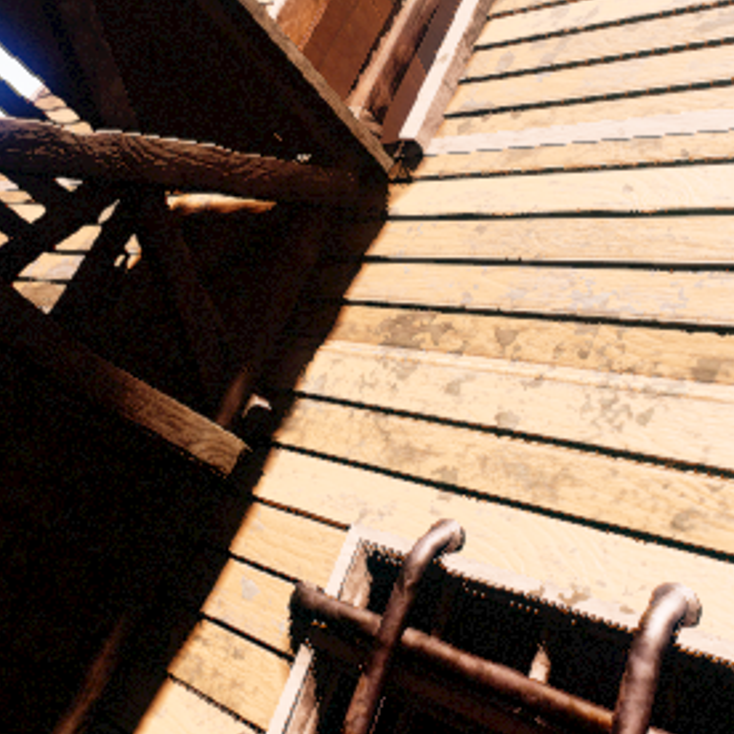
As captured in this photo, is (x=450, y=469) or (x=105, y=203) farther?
(x=105, y=203)

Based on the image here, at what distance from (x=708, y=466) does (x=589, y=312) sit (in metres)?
0.65

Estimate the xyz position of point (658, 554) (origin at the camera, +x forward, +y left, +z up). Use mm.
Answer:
(2394, -756, -465)

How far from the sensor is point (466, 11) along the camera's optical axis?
389cm

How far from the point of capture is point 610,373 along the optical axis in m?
2.72

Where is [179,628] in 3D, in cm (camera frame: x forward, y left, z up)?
(320, 67, -90)

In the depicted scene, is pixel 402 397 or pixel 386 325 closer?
pixel 402 397

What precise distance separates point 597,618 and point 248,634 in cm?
118

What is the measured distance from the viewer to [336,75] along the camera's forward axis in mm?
5654

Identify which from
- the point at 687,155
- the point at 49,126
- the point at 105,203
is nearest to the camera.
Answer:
the point at 49,126

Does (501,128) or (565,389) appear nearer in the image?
(565,389)

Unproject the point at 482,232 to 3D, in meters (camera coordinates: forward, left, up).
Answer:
(3.30, -0.45, 0.54)

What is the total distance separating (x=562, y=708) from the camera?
2228mm

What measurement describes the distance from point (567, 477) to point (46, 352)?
62.9 inches

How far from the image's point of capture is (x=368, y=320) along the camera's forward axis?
11.3 ft

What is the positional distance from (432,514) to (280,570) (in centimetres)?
59

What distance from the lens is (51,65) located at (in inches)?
153

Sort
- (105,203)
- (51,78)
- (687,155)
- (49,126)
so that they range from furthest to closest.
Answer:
(105,203)
(51,78)
(687,155)
(49,126)

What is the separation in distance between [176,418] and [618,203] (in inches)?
67.2

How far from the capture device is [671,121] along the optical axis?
3.02 metres

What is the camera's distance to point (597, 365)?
9.04ft

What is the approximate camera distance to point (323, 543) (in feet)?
9.91

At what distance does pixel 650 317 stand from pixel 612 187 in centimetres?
59
